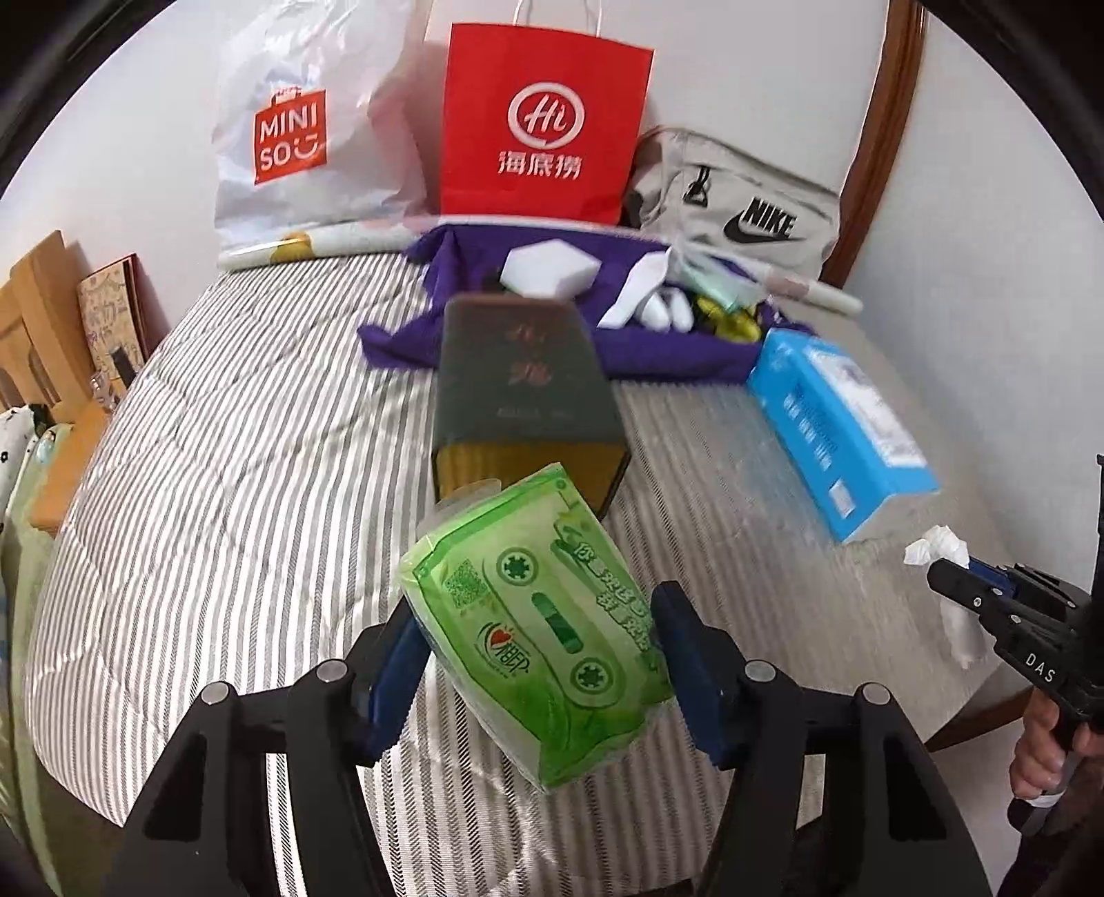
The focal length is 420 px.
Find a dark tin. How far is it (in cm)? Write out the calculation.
Pixel: (528, 387)
Edges: (435, 394), (619, 411)
Size in pixels = √((619 − 435)² + (411 − 394)²) = 185 px
True size ≈ 7.7 cm
Distance = focal length × true size / size in pixels = 420 × 7.7 / 185 = 17.5 cm
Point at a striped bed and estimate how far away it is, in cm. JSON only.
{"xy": [228, 442], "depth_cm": 21.2}
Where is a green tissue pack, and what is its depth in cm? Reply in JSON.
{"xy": [542, 622], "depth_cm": 9.4}
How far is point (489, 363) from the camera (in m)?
0.182
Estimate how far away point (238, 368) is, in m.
0.253
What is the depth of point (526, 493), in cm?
10.8
